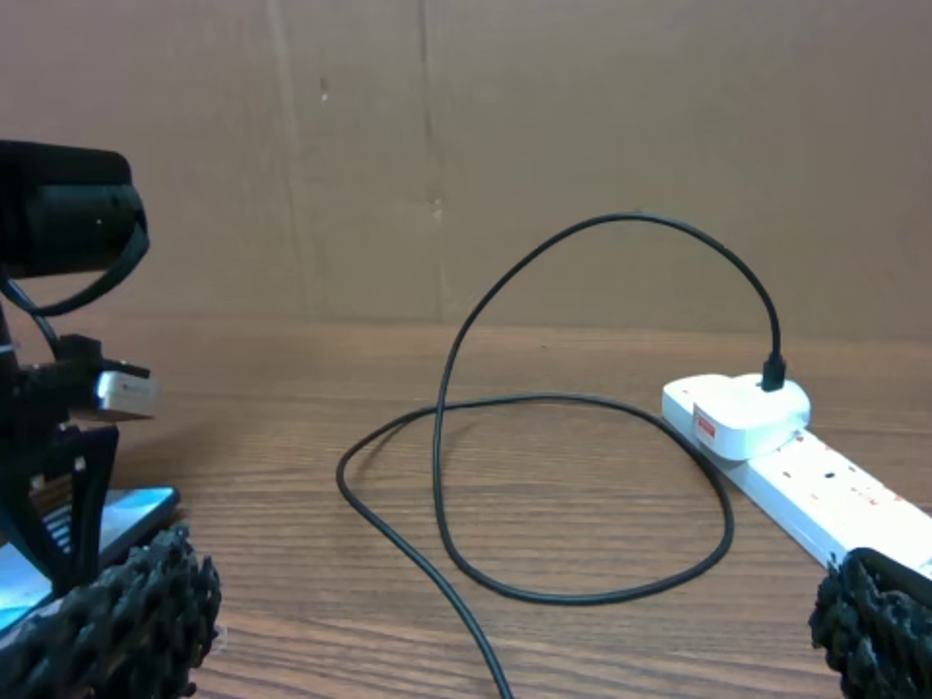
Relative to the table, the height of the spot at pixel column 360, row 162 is 160 millimetres.
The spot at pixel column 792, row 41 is 259 millimetres above the table.
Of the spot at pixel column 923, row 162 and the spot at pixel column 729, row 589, the spot at pixel column 923, row 162 is higher.
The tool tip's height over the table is 186 millimetres.
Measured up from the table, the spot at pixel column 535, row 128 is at 190 millimetres.
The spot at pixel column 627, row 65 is 242 millimetres above the table.
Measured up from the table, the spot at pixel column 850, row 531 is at 26 millimetres.
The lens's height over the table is 258 millimetres.
